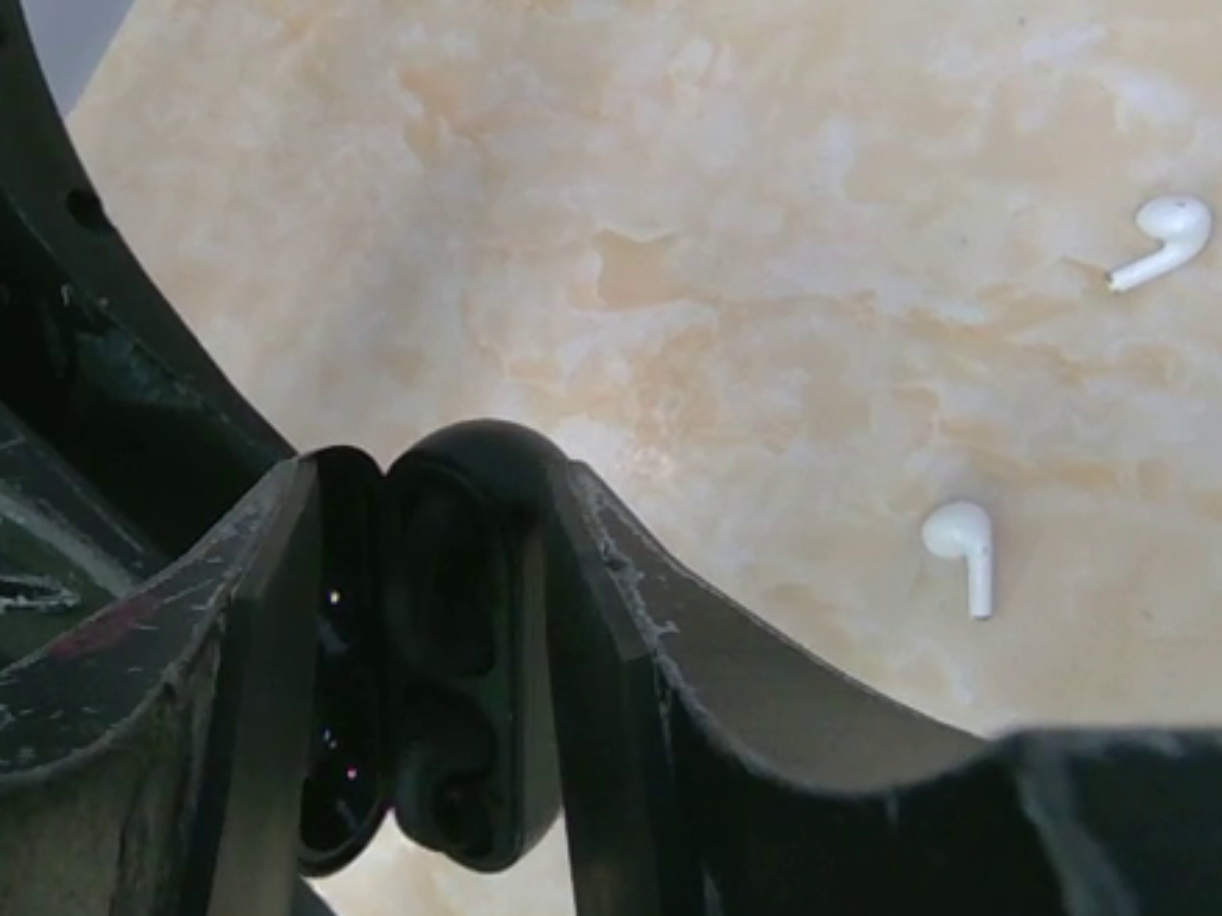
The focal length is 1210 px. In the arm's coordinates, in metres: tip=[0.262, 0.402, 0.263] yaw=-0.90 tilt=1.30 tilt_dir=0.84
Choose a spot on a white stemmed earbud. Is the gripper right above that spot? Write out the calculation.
White stemmed earbud: pixel (1173, 215)
Going straight down, the gripper lands at: (450, 493)
Offset right in the image ≈ 0.099 m
Offset up in the image ≈ 0.113 m
Image right, in the arm's axes = (cos(yaw), sin(yaw)) = (cos(-0.90), sin(-0.90)) = (0.622, -0.783)
Image up, in the arm's axes = (-sin(yaw), cos(yaw)) = (0.783, 0.622)
Move = offset right · image right + offset up · image up = 0.099 · (0.622, -0.783) + 0.113 · (0.783, 0.622) = (0.150, -0.007) m
Target = tip + move = (0.262, 0.402) + (0.150, -0.007) = (0.412, 0.395) m
Distance to move = √(0.150² + (-0.007)²) = 0.150 m
Lined up (within 0.02 m)? 0.150 ≥ 0.02, so no
